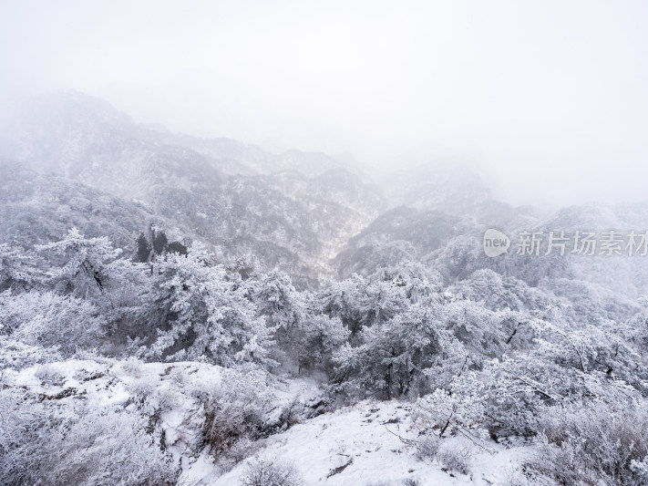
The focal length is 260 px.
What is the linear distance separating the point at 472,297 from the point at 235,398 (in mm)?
31109

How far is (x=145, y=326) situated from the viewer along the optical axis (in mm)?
13838

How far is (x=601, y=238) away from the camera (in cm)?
4276

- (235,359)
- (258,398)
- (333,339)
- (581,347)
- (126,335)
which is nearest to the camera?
(581,347)

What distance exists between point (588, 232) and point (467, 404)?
6276 centimetres

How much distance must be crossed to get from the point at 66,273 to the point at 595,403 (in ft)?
69.0

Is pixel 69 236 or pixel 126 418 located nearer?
pixel 126 418

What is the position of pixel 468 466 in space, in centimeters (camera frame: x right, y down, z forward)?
(233, 361, 416)

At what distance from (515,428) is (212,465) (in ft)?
21.8

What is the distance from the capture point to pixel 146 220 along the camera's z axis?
55.1m

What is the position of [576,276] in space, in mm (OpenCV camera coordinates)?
(43083, 5885, 44396)

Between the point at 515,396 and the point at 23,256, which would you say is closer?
the point at 515,396

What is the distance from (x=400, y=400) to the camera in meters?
9.52

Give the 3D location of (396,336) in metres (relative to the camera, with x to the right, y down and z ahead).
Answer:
(3.61, 4.77, 12.97)

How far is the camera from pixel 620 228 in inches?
2017

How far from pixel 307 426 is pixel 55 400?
21.3 ft

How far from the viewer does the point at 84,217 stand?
46.2m

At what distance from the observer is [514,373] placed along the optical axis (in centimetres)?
639

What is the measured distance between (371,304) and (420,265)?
84.2 ft

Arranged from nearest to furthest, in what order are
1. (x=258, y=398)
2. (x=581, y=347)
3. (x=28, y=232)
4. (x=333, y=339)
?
(x=581, y=347) → (x=258, y=398) → (x=333, y=339) → (x=28, y=232)

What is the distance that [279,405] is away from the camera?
9508mm

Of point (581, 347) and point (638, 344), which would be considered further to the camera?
point (638, 344)

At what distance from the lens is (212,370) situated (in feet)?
30.6
